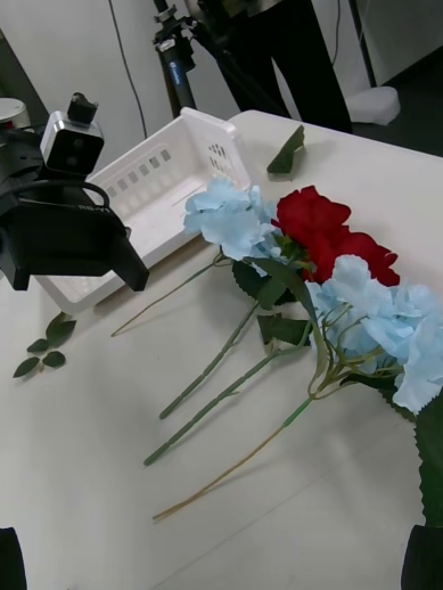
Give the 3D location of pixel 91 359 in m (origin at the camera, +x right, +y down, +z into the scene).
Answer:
(-0.179, 0.089, 0.607)

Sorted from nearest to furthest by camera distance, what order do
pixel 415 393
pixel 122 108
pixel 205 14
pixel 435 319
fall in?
pixel 415 393, pixel 435 319, pixel 205 14, pixel 122 108

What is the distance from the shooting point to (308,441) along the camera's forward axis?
1.207 feet

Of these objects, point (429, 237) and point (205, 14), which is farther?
point (205, 14)

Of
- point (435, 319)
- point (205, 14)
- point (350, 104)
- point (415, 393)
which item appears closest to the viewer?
point (415, 393)

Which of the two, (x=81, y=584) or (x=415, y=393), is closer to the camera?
(x=415, y=393)

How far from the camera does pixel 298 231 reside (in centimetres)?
45.3

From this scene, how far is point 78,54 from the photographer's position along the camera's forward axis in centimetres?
198.3

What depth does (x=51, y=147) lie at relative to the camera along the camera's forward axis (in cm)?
35.7

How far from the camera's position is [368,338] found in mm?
325

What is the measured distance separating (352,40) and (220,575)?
8.580ft

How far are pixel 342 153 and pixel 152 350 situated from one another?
0.422 metres

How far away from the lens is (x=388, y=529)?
0.958 ft

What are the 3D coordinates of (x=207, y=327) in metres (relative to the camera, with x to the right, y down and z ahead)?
(-0.017, 0.040, 0.542)

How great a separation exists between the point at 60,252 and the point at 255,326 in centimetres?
22.9

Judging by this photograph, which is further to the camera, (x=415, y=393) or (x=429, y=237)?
(x=429, y=237)

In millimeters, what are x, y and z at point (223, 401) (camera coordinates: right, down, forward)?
(2, 107, 443)

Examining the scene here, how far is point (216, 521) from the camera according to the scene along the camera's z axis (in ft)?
1.150

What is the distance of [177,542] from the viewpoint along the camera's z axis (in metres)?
0.351

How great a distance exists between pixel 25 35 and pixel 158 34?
100.2 centimetres

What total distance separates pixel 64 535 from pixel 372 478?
290 mm

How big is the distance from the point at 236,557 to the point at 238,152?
1.747 ft

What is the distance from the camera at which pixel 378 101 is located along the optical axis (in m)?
2.290
